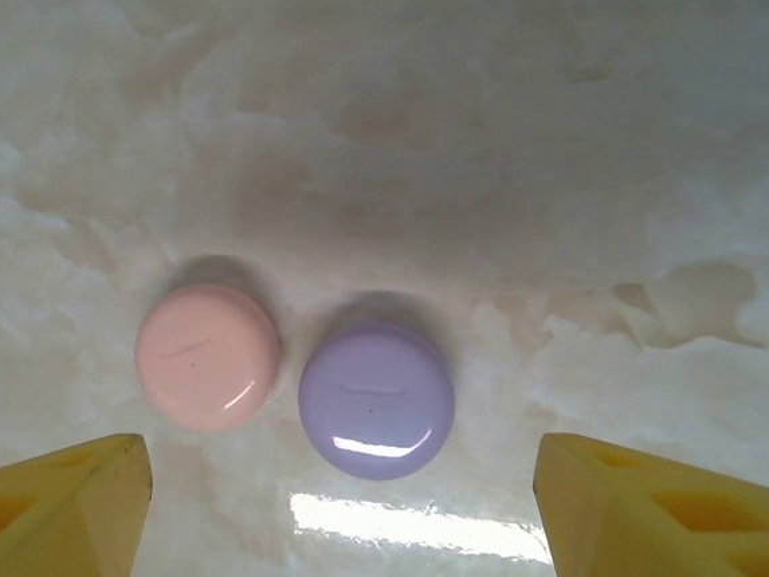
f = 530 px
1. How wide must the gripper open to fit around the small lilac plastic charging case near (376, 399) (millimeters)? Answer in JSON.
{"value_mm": 47}
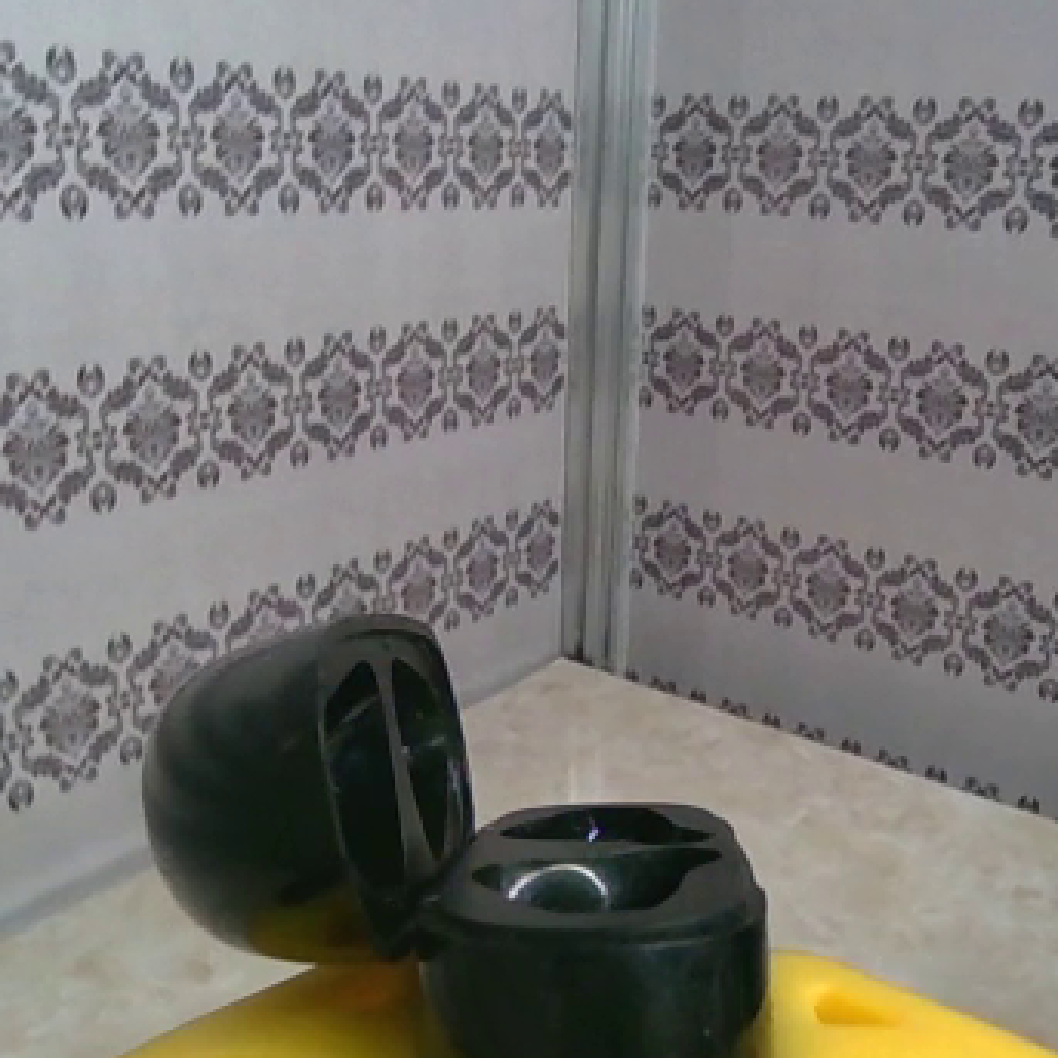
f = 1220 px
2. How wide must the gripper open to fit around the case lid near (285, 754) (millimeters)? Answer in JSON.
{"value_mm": 19}
